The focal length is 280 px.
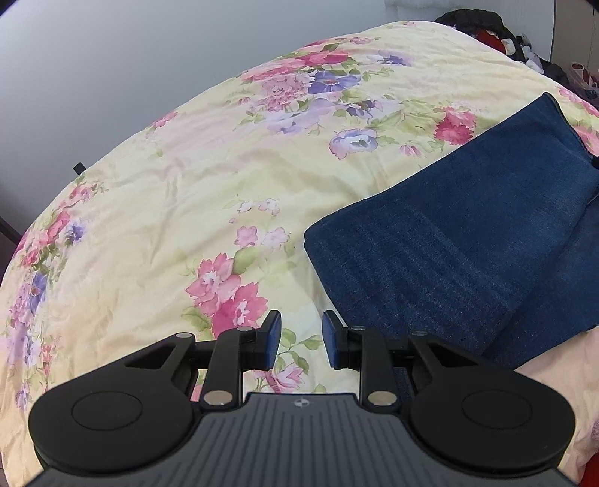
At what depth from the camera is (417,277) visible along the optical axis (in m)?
0.261

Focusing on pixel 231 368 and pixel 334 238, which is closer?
pixel 231 368

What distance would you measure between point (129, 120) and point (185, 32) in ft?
2.076

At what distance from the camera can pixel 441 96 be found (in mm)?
400

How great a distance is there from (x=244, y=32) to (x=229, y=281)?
165.1 centimetres

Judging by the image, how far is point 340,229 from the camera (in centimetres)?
31.2

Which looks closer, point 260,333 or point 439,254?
point 260,333

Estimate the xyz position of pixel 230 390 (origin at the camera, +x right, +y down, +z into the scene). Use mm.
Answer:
(-18, 36, 64)

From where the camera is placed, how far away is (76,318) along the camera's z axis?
342 millimetres

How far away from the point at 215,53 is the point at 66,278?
1515 millimetres

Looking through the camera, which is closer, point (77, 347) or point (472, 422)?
point (472, 422)

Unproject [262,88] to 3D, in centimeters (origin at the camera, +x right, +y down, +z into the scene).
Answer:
(-8.5, -36.9, 55.6)

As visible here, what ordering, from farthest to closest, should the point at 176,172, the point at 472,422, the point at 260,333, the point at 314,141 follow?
the point at 176,172
the point at 314,141
the point at 260,333
the point at 472,422

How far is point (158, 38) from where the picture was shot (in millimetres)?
1068

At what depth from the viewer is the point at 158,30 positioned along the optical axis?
103.0 centimetres

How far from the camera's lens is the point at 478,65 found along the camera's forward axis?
44.7 centimetres

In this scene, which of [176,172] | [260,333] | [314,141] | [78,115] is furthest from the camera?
[78,115]

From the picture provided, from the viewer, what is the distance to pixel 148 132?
0.619 m

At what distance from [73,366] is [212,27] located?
5.583 feet

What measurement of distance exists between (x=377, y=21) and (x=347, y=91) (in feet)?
5.809

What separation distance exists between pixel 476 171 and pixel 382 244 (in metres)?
0.173

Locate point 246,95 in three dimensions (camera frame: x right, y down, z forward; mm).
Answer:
(-122, -356, 559)

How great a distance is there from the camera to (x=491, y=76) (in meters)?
0.417
